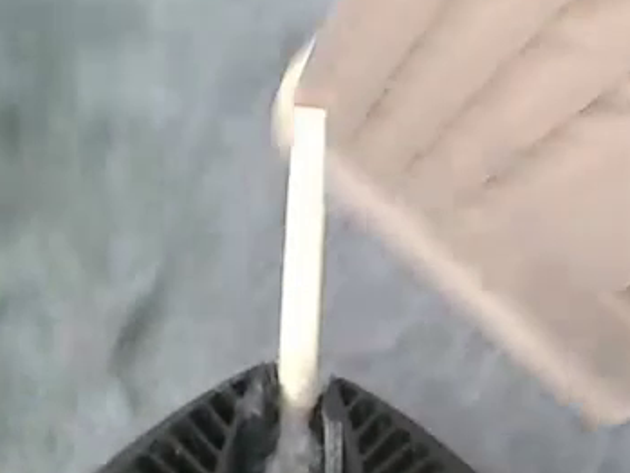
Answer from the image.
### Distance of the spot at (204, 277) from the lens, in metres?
roughly 0.229 m

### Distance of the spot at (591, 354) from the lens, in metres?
roughly 0.217 m

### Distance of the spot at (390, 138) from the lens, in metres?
roughly 0.198 m

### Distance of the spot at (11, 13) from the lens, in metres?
roughly 0.236 m

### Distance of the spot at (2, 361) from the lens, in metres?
roughly 0.210 m

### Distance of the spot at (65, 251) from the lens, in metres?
roughly 0.222 m

